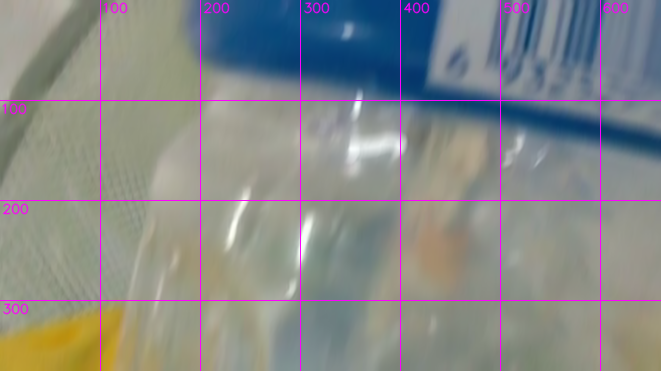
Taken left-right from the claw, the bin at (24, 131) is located nine centimetres to the left.
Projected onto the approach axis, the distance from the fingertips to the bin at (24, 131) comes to seven centimetres.
